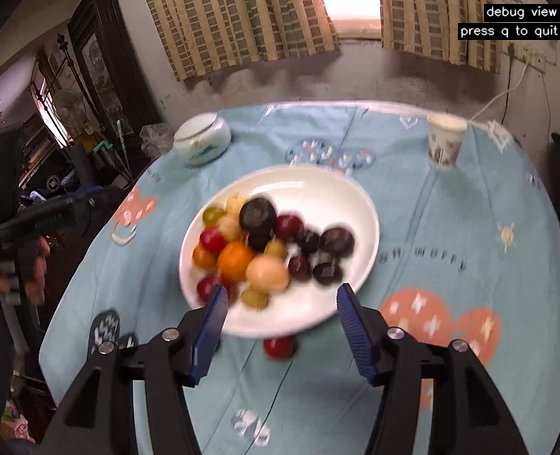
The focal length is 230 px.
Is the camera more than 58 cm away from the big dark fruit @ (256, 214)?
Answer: No.
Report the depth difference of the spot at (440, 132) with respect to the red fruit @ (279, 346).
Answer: 7.3 cm.
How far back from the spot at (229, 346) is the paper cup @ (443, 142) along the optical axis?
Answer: 5.1 cm.
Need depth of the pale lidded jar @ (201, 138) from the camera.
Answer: 44.0 cm.
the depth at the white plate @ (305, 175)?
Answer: 33.9 cm.
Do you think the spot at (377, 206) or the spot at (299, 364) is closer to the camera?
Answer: The spot at (299, 364).
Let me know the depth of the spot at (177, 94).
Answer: 120.4 cm.
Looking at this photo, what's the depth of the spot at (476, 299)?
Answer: 18.0 cm.
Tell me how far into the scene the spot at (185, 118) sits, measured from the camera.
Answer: 133.7 cm.
